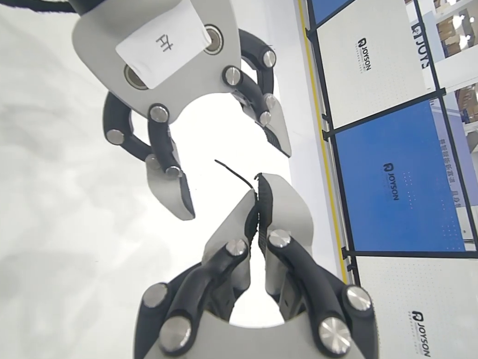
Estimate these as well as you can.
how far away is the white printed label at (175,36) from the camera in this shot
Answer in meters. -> 0.093 m
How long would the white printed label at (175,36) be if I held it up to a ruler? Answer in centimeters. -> 3.8 cm
